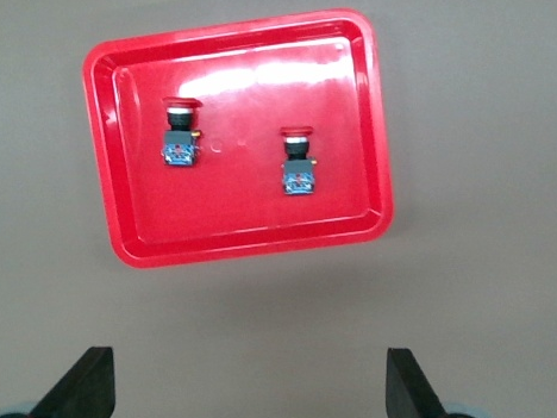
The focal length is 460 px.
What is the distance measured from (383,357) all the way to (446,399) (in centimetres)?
9.8

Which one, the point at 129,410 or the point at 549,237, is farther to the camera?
the point at 129,410

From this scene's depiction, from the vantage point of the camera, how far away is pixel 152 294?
58.0 centimetres

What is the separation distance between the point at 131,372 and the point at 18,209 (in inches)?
9.77

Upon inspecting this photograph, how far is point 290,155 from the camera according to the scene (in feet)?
1.73

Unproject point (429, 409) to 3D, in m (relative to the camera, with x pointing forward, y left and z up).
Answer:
(0.118, -0.038, -0.050)

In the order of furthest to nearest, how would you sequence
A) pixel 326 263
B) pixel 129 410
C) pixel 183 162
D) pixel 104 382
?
pixel 129 410, pixel 326 263, pixel 183 162, pixel 104 382

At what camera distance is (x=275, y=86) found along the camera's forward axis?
21.11 inches

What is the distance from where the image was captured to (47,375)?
60.1 cm

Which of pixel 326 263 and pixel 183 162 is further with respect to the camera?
pixel 326 263

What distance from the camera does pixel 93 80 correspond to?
0.51 meters

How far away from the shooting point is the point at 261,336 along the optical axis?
585mm

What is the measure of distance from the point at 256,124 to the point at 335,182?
0.383 feet

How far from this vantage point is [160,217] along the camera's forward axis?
0.56 m

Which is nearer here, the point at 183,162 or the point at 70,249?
the point at 183,162

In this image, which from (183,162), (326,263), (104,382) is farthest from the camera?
(326,263)

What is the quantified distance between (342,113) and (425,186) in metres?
0.13

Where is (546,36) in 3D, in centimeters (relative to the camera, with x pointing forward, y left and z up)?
(51.9, -31.1, 20.0)

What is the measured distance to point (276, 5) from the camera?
52.1cm

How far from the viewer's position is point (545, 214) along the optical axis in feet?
1.81

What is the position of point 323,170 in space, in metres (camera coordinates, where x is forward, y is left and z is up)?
(0.551, -0.053, 0.046)

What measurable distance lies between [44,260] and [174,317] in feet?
0.58

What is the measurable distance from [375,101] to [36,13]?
40.9cm
